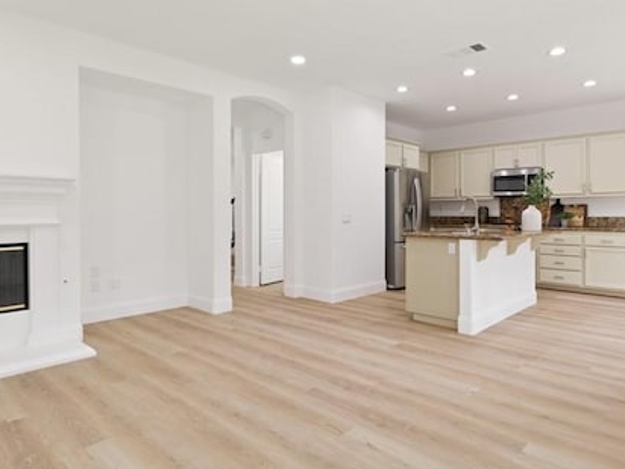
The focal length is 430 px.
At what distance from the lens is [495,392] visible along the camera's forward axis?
2661 mm

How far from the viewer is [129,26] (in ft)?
11.9

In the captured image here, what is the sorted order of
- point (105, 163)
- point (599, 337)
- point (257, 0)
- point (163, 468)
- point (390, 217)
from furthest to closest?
point (390, 217), point (105, 163), point (599, 337), point (257, 0), point (163, 468)

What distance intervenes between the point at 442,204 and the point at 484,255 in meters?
3.92

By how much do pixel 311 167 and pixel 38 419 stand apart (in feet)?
13.0

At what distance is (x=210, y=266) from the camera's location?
4863 millimetres

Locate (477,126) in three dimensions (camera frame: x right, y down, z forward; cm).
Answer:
(286, -187, 730)

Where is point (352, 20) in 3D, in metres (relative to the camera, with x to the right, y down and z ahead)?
(0.33, -1.74, 3.45)

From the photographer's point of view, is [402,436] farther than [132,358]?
No

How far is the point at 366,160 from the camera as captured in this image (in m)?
5.85

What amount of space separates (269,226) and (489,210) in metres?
3.68

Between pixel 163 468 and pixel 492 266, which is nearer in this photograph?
pixel 163 468

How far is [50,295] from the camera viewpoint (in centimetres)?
351

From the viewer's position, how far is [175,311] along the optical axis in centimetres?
490

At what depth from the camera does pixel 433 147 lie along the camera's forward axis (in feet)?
26.1

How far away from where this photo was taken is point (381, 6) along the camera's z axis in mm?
3196

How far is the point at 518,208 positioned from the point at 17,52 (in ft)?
21.6

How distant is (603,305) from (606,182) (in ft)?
5.97

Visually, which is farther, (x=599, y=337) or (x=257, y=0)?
(x=599, y=337)

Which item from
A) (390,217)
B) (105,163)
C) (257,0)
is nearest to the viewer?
(257,0)

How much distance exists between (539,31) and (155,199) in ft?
13.6

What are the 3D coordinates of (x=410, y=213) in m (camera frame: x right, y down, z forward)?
(1.49, -0.33, 6.46)

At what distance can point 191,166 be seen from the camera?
5013 mm
